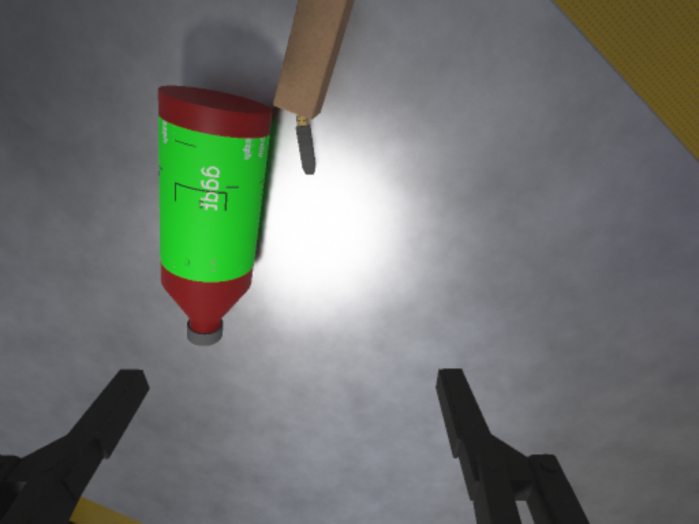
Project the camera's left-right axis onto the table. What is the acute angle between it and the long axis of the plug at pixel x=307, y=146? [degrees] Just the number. 84
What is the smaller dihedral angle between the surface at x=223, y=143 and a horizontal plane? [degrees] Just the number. 28
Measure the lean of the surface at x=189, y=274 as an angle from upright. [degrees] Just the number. 89
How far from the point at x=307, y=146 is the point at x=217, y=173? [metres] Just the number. 0.077
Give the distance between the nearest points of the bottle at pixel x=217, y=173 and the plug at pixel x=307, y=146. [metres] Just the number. 0.021
